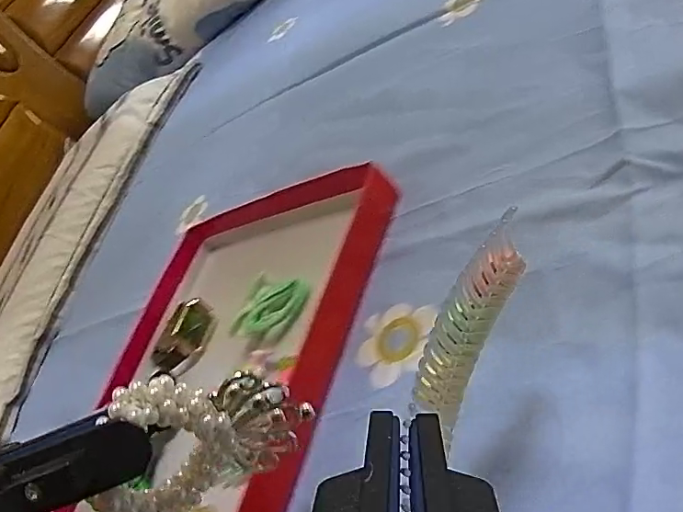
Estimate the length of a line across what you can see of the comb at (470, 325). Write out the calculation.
Actual span: about 1.6 cm
Endpoints: (439, 312), (490, 334)
Apparent span = sqrt((490 - 439)^2 + (334 - 312)^2) = 56 px
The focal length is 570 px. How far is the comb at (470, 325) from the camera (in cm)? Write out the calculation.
Depth = focal length * actual span / apparent span = 570 * 1.6 / 56 = 16.3 cm
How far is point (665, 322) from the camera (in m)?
0.19
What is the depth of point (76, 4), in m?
1.12
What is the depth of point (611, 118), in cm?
26.1
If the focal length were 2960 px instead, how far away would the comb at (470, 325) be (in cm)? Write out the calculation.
Depth = focal length * actual span / apparent span = 2960 * 1.6 / 56 = 84.6 cm
